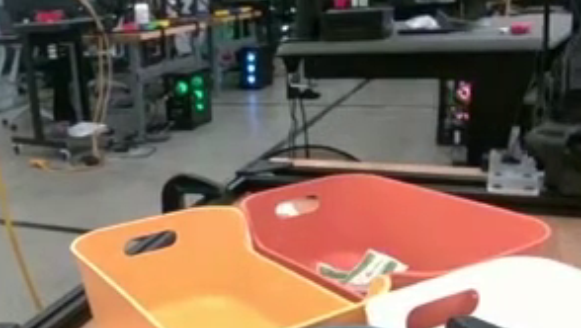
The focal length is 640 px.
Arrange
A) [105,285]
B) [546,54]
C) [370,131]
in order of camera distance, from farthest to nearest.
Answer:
1. [370,131]
2. [546,54]
3. [105,285]

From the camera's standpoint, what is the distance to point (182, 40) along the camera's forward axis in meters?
4.407

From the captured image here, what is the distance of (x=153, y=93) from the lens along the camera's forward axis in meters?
4.054

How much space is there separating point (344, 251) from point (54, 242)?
1972 mm

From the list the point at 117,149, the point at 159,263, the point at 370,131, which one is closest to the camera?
the point at 159,263

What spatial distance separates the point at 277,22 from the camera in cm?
481.7

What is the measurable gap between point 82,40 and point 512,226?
370.6cm

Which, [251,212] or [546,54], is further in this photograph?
[546,54]

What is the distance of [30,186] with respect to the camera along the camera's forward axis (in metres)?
2.945

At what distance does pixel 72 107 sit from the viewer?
3977 millimetres

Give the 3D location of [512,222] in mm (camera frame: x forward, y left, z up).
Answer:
(499, -158, -44)

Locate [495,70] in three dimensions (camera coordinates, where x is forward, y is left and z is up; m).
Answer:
(0.901, -0.256, 0.117)

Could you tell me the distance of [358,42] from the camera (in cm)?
93.6

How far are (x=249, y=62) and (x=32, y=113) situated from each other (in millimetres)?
1638

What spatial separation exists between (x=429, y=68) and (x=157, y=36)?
3147mm

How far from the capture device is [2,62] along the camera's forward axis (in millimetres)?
3941

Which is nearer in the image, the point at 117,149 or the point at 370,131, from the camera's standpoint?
the point at 370,131

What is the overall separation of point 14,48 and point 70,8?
1.478ft

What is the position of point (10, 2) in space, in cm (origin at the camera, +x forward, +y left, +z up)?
(361.9, 163.4, 95.3)

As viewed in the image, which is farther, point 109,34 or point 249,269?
point 109,34

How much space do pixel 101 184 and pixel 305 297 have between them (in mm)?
2673

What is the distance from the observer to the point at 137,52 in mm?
3759

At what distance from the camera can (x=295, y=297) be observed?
1.525 feet
